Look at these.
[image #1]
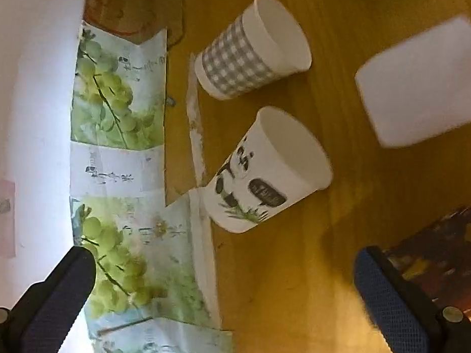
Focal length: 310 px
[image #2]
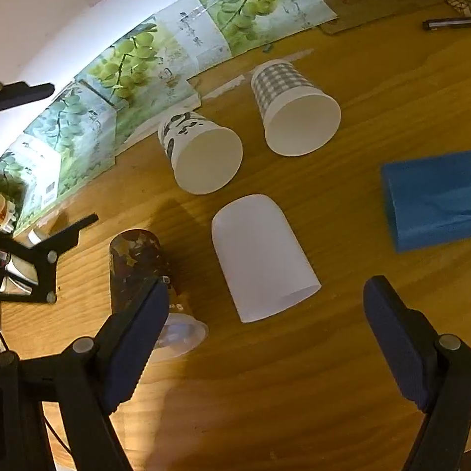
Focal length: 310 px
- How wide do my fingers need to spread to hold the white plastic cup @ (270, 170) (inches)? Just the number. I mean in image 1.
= 2.3
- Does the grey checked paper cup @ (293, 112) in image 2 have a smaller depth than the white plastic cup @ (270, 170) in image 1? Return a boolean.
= false
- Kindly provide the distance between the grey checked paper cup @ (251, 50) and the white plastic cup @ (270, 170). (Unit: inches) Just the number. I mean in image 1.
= 3.7
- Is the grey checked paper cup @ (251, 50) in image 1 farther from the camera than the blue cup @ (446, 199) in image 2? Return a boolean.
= true
